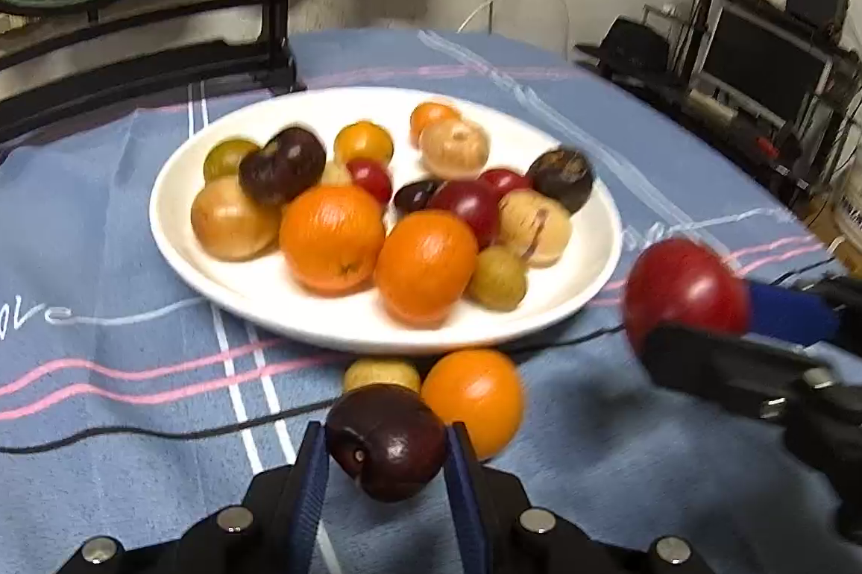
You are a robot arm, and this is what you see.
For this image, determine the depth of the dark plum seen at column 386, row 442. Report lengths in millimeters. Just the number.
=> 106
Teleop here, how wide is the dark plum seen at column 386, row 442 so I can set the jaws in millimeters? Just the number.
=> 32
What distance separates the dark plum seen at column 386, row 442 from the white plate seen at column 206, row 284 in millimeters? Just the number.
=> 98
